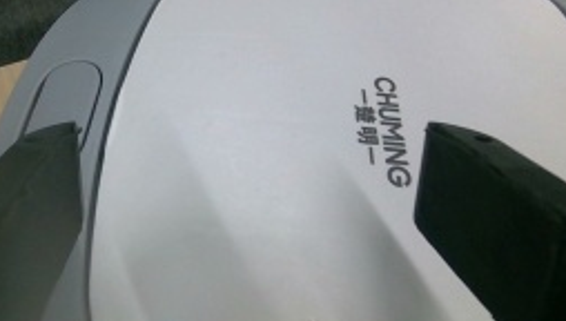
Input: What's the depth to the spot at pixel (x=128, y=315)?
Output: 10.7 cm.
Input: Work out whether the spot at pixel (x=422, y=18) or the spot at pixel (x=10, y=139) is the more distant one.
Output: The spot at pixel (x=422, y=18).
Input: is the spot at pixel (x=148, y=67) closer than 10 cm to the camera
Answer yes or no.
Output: No.
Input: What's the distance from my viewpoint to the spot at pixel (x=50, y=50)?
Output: 15.0 cm.
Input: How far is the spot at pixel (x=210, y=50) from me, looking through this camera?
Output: 14.9 cm.
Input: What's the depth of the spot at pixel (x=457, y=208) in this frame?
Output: 9.2 cm.
